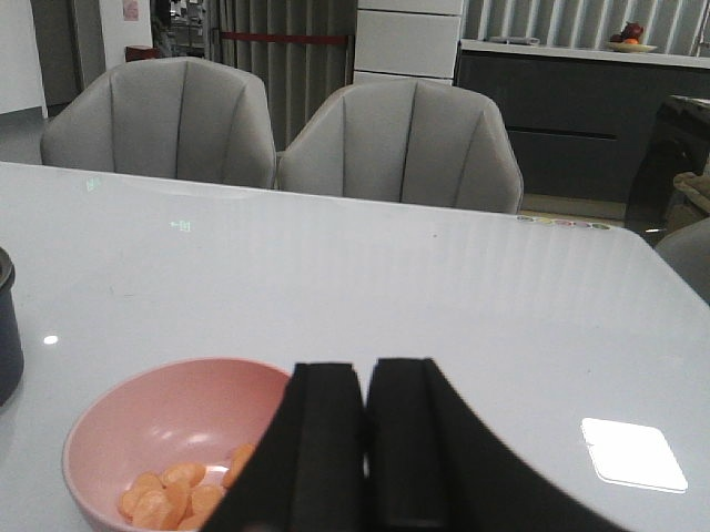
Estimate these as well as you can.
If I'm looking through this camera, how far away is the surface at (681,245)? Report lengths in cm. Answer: Somewhere near 74.0 centimetres.
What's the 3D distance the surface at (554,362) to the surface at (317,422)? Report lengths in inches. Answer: Just about 17.4 inches.
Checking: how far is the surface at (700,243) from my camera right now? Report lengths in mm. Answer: It's roughly 725 millimetres from the lens.
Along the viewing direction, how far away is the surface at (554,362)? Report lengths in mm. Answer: Maybe 488 millimetres.
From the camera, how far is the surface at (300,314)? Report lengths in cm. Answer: It's about 53.6 centimetres away.
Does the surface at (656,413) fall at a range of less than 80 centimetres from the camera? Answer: yep
